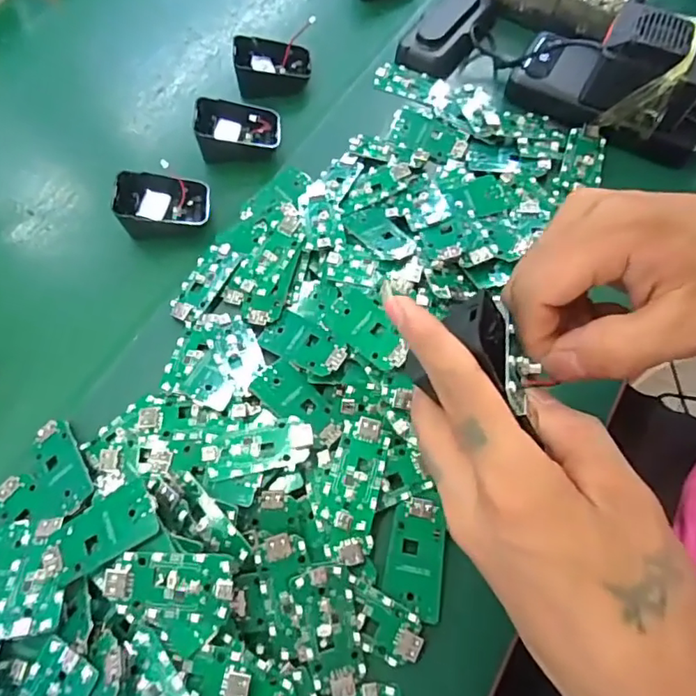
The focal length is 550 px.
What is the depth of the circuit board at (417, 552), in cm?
31.2
